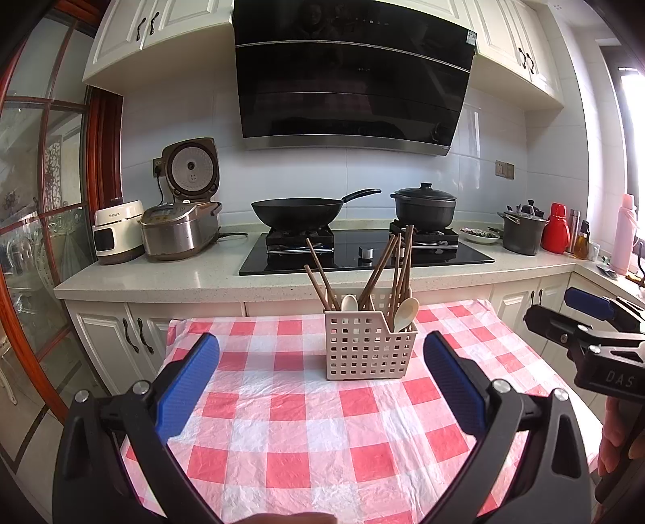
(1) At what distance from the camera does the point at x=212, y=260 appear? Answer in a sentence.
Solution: The distance between the lens and the point at x=212, y=260 is 28.8 inches.
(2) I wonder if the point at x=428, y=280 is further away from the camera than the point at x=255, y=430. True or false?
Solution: True.
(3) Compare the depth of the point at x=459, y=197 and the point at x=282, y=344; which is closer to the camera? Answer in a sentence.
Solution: Out of the point at x=459, y=197 and the point at x=282, y=344, closest to the camera is the point at x=282, y=344.
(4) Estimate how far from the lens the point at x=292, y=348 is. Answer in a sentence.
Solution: The distance from the camera to the point at x=292, y=348 is 19.4 inches.
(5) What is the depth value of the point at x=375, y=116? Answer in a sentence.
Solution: In camera coordinates, the point at x=375, y=116 has a depth of 32.8 inches.
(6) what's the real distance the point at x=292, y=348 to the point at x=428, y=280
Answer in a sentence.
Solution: distance from the point at x=292, y=348 to the point at x=428, y=280 is roughly 14.6 inches
